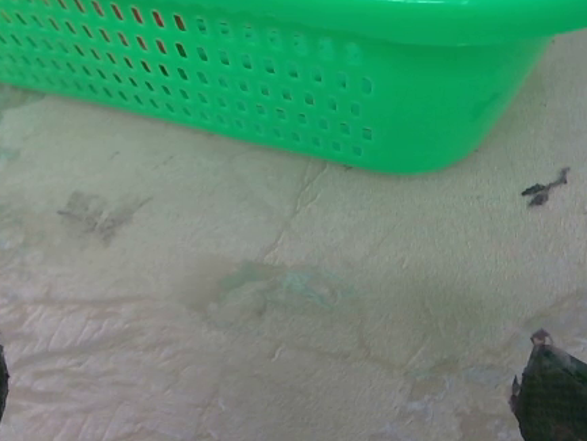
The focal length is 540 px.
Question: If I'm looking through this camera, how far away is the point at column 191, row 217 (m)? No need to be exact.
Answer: approximately 0.19 m

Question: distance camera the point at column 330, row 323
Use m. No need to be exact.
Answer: approximately 0.17 m

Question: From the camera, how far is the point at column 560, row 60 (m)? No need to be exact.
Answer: approximately 0.23 m

